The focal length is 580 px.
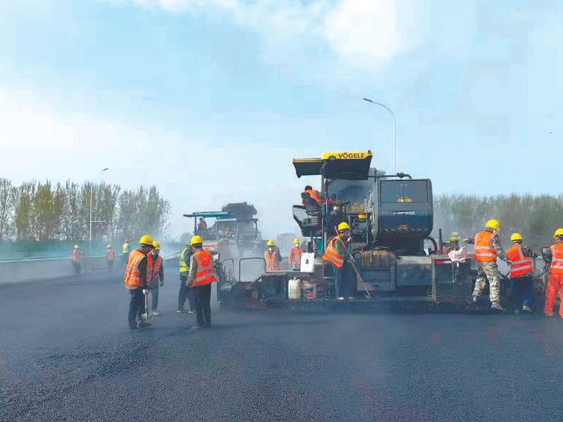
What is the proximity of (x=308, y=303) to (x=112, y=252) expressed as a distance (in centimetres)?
1962

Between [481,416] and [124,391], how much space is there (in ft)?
10.1

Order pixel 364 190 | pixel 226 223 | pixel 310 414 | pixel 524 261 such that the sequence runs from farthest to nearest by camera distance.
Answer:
pixel 226 223 > pixel 364 190 > pixel 524 261 > pixel 310 414

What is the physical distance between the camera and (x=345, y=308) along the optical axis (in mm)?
10642

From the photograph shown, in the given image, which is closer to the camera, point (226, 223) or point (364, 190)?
point (364, 190)

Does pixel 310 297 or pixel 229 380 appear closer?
pixel 229 380

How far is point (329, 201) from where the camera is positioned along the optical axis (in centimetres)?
1162

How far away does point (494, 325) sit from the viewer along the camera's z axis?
883cm

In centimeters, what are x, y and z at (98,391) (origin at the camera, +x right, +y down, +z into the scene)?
(-166, 164, 531)

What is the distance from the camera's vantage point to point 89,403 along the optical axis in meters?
4.94

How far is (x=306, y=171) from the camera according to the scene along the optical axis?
12.3 meters

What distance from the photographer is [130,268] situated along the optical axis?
29.4 ft

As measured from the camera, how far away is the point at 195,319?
10.3 meters

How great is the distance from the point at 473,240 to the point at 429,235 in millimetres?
814

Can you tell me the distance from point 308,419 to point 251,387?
42.3 inches

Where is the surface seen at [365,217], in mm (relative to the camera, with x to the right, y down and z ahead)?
(1640, 123, 11357)

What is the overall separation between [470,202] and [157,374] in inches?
1470

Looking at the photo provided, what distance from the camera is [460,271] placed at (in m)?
10.2

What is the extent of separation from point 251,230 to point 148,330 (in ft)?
46.9

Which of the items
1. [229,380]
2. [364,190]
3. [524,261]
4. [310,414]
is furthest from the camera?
[364,190]

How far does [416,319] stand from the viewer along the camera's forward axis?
9491mm

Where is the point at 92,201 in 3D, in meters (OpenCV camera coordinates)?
(-18.17, -0.92, 56.55)

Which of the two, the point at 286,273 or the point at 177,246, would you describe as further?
the point at 177,246
